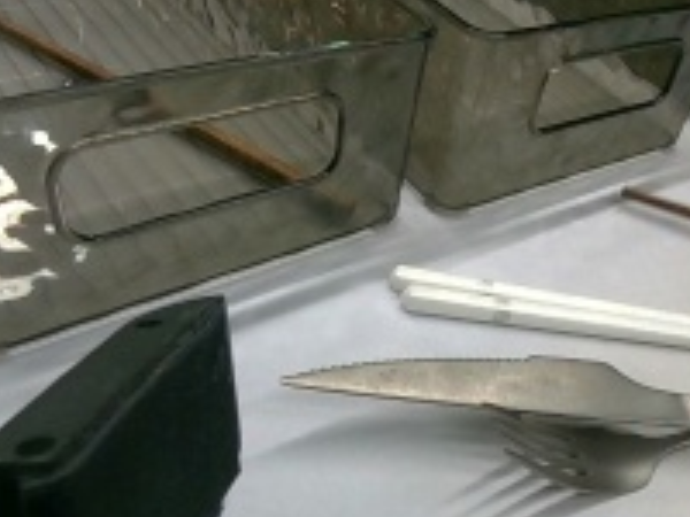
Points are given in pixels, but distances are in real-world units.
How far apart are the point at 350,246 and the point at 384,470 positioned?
93mm

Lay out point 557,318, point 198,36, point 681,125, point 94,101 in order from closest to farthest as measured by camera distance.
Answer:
point 94,101, point 557,318, point 681,125, point 198,36

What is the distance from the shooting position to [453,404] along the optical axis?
0.200 meters

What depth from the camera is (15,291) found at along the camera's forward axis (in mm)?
212

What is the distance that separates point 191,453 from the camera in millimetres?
87

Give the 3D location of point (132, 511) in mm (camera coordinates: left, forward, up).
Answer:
(20, 75, -24)

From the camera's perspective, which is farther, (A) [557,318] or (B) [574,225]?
(B) [574,225]

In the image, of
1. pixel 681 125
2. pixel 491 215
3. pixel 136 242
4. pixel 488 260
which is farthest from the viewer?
pixel 681 125

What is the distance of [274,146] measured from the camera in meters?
0.308

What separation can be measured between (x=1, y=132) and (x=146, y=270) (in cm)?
6.1

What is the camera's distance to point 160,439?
80mm

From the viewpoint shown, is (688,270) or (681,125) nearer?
(688,270)

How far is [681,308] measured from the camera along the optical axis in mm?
262

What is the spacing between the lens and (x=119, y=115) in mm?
195

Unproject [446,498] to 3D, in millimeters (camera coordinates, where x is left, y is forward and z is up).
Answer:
(-27, 197, -64)

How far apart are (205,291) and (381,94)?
3.28 inches

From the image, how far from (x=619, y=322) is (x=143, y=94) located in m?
0.165

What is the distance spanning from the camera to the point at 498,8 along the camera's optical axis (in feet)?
1.451

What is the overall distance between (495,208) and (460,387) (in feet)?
0.375

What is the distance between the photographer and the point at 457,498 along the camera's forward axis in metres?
0.197

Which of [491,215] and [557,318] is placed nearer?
[557,318]

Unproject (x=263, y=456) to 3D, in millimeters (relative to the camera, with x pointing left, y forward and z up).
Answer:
(21, 204, -53)

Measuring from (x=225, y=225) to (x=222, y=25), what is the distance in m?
0.163
